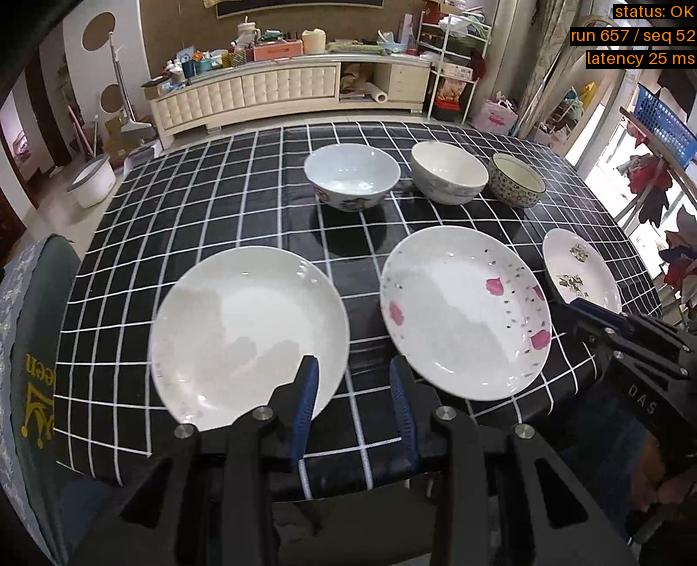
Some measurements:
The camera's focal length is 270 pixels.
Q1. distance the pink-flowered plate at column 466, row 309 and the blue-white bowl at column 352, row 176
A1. 215 mm

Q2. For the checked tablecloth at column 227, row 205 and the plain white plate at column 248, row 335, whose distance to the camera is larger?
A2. The checked tablecloth

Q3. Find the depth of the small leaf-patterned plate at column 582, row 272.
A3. 294 mm

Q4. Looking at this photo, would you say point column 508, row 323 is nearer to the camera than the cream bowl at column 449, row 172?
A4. Yes

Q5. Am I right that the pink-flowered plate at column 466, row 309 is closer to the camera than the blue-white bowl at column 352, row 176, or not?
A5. Yes

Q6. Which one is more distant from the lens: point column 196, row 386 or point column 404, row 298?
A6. Point column 404, row 298

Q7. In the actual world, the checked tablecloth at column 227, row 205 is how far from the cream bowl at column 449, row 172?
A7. 321 mm

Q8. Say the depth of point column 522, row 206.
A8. 332 mm

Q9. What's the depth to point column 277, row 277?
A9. 237 mm

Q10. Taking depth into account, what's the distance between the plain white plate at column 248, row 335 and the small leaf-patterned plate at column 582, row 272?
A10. 454 mm

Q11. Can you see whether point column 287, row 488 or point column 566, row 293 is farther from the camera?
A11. Point column 566, row 293

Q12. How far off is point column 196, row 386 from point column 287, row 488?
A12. 113 mm

